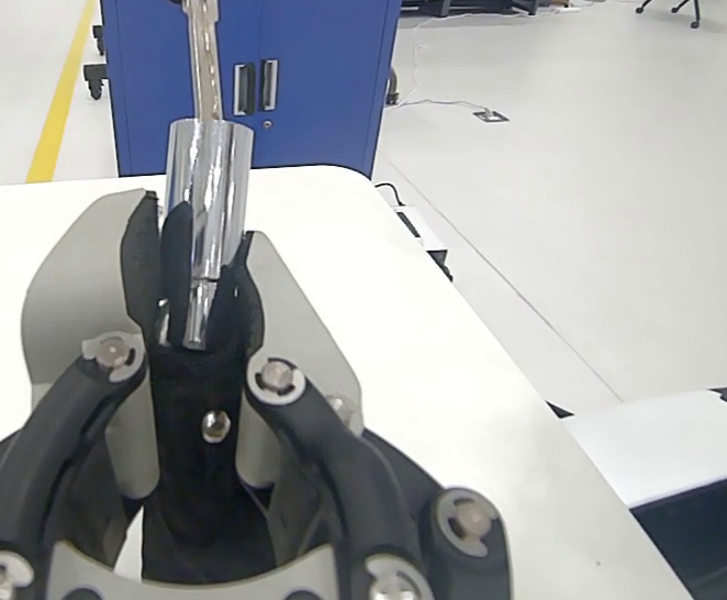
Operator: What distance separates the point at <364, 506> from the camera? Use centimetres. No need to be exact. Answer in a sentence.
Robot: Looking through the camera, the point at <364, 506> is about 8 cm away.
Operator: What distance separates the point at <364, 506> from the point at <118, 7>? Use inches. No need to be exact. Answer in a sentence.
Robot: The estimated distance from the point at <118, 7> to the point at <364, 506> is 43 in.
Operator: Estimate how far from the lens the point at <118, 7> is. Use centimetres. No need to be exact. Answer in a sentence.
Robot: Seen from the camera, the point at <118, 7> lies at a depth of 88 cm.
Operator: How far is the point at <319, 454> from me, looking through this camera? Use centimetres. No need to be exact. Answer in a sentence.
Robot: The distance from the camera to the point at <319, 454> is 8 cm.
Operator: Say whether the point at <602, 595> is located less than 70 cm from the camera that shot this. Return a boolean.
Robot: true
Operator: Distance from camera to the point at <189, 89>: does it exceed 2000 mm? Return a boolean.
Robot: false
